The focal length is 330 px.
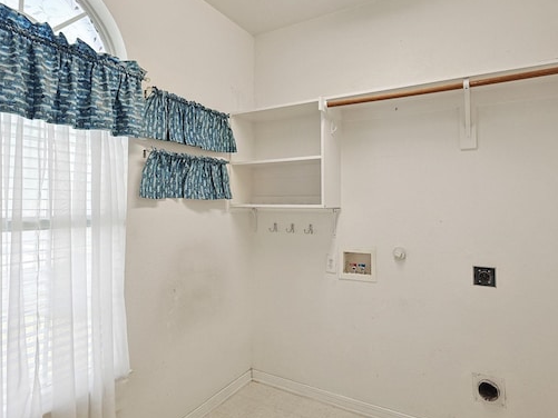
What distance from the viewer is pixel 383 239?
7.42ft

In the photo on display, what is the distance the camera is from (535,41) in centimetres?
185

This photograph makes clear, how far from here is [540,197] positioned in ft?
6.02

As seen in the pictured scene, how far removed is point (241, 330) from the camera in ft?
8.83

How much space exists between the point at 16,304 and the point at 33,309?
90mm

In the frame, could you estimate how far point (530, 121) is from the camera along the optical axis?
1.86 metres

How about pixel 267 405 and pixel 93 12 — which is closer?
pixel 93 12

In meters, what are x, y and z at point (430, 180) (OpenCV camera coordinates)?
(0.97, -0.18, 2.12)

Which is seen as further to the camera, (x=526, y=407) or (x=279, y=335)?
(x=279, y=335)

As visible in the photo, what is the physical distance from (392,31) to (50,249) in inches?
93.3

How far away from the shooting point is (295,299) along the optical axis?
103 inches

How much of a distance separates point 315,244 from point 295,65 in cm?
142

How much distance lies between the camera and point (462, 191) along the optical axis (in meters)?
2.02

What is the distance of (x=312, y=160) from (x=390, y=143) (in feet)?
1.76

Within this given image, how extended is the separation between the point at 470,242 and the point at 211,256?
1695 millimetres

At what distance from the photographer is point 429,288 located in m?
2.12

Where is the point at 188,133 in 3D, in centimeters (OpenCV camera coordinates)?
(-58, -48, 213)

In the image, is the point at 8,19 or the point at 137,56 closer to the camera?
the point at 8,19

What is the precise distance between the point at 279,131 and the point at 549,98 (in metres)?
1.73

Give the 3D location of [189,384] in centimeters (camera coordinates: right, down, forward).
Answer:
(-59, 115, 221)

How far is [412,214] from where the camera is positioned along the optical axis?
217 cm

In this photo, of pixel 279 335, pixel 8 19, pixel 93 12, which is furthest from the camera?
pixel 279 335

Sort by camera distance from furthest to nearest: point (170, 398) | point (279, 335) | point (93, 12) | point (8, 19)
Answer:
point (279, 335) > point (170, 398) > point (93, 12) > point (8, 19)
